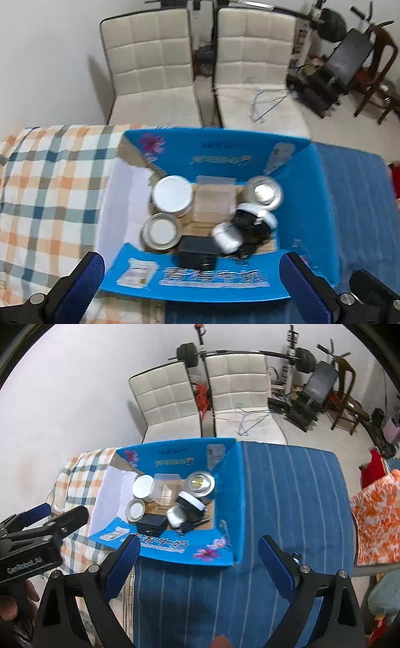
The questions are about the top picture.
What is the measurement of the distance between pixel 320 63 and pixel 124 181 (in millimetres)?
2061

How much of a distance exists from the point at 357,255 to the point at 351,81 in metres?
1.678

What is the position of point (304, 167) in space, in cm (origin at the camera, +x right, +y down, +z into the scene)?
(18.7, 0.5, 35.3)

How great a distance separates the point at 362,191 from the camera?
43.0cm

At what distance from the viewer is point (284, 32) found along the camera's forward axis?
0.868 meters

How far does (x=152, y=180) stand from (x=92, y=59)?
3.257 feet

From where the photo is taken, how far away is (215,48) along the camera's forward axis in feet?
3.054

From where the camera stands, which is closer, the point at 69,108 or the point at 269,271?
the point at 269,271

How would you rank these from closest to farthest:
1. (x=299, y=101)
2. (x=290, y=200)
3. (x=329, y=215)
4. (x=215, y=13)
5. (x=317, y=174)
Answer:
(x=329, y=215)
(x=317, y=174)
(x=290, y=200)
(x=215, y=13)
(x=299, y=101)

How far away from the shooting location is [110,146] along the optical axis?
0.474 metres

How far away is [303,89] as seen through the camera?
1.609 m

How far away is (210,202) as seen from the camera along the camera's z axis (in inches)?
13.41

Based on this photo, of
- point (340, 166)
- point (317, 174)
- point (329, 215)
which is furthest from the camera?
point (340, 166)

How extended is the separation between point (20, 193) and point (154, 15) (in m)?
0.862

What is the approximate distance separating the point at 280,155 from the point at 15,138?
733mm

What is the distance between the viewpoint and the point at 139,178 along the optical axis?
0.384 metres

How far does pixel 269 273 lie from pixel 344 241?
8.72 inches

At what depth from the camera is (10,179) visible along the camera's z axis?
404 millimetres

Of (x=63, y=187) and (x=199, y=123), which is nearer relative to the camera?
(x=63, y=187)

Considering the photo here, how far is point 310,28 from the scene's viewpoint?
4.825ft

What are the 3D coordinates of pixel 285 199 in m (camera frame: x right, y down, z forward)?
(0.162, 0.067, 0.378)

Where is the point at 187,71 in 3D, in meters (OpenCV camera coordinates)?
(-0.061, -0.457, 1.011)

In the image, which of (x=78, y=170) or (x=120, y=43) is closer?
(x=78, y=170)
